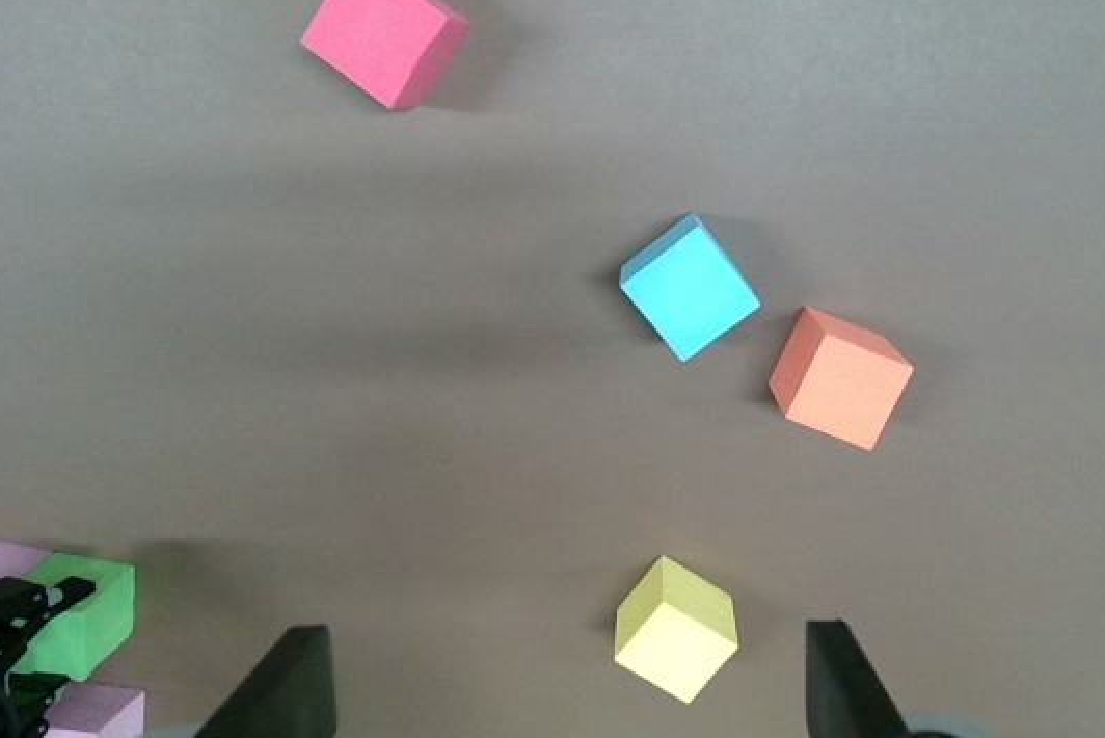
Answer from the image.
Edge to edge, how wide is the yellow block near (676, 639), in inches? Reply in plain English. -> A gripper closing on the yellow block near (676, 639) needs an opening of about 3 in.
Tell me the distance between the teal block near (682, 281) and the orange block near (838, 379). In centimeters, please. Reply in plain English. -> Measured in 3D, the distance from the teal block near (682, 281) to the orange block near (838, 379) is 11 cm.
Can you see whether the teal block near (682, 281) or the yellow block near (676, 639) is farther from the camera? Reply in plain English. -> For the teal block near (682, 281) versus the yellow block near (676, 639), the deeper object is the yellow block.
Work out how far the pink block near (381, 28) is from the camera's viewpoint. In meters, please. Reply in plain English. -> The z-distance from the camera to the pink block near (381, 28) is 0.43 m.
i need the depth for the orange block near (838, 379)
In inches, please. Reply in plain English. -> The orange block near (838, 379) lies at roughly 19 in from the camera.
